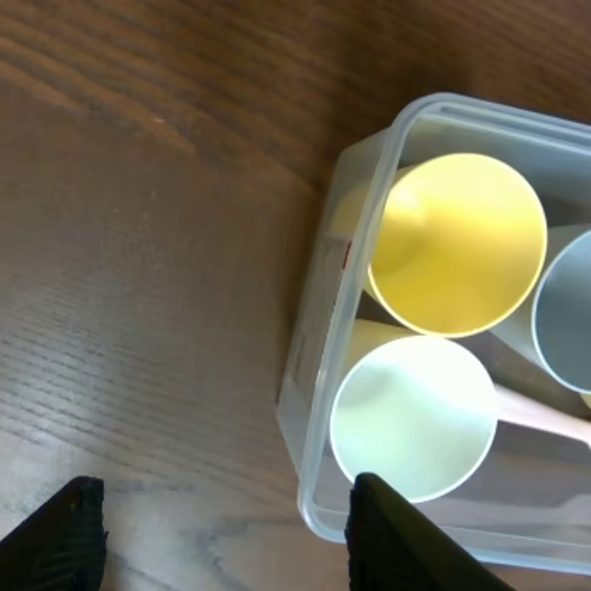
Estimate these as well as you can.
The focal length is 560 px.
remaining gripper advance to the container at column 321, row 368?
4.6 in.
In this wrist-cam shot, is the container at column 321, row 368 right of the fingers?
Yes.
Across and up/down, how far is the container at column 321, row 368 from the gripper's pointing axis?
1.7 in right; 1.9 in down.
